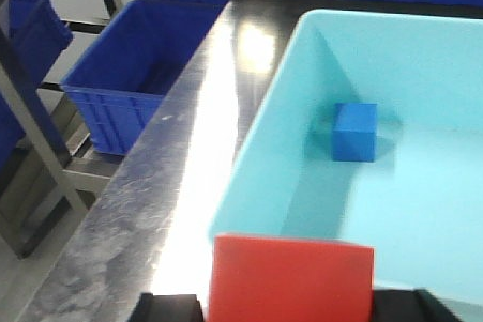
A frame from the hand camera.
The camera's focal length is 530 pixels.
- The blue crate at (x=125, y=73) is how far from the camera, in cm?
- About 113.0 cm.
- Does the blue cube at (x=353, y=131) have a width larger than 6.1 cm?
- No.
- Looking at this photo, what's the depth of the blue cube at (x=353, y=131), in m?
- About 0.416 m.
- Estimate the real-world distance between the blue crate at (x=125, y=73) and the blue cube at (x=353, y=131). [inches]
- About 33.0 in.
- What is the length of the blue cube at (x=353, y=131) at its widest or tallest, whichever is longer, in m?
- About 0.048 m.
